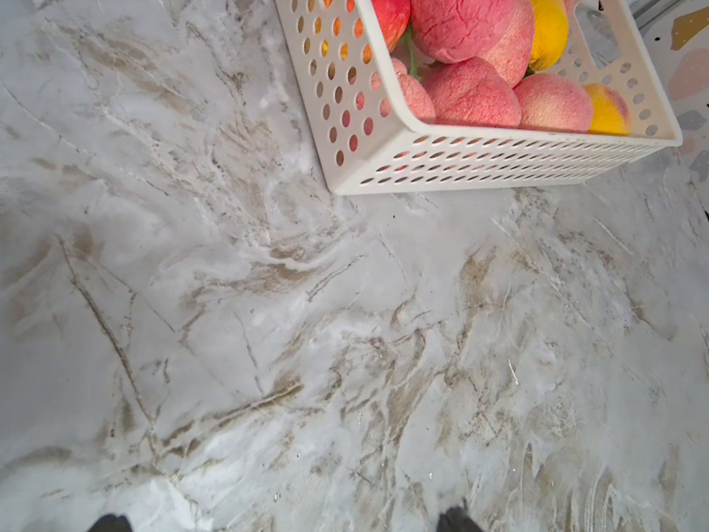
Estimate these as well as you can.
Q: depth from camera for the point at x=168, y=252
I need it in inches.
A: approximately 7.9 inches
Q: Find the real distance, not the image one, between the point at x=397, y=120 and the point at x=589, y=408. I need it in inches.
A: approximately 11.3 inches
Q: Taking the point at x=305, y=267 as the closer one, how much farther is the point at x=440, y=356? I need it in inches.
A: approximately 1.7 inches
Q: What's the distance to the point at x=397, y=120 from the camera position? I need it in inches.
A: approximately 8.6 inches
Q: From where the camera is, is the point at x=685, y=150 the more distant one compared to the point at x=270, y=376? Answer yes or no.
A: yes
Q: How far away from the viewer does the point at x=589, y=408 sit? I need it in inches.
A: approximately 14.6 inches
